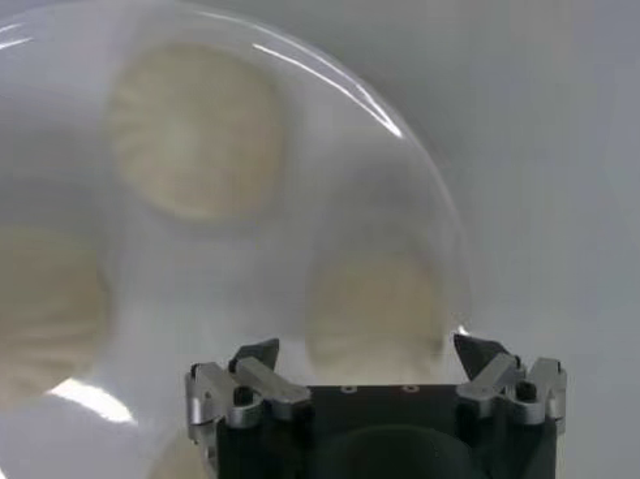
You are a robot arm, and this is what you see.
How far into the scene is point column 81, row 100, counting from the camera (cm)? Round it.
21 cm, roughly.
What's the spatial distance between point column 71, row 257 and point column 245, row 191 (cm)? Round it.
Straight line: 9 cm.
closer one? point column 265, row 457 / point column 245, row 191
Point column 265, row 457, it seems.
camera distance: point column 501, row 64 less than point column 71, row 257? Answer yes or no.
no
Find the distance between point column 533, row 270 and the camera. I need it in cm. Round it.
27 cm.
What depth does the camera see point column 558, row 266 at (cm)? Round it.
About 27 cm from the camera.
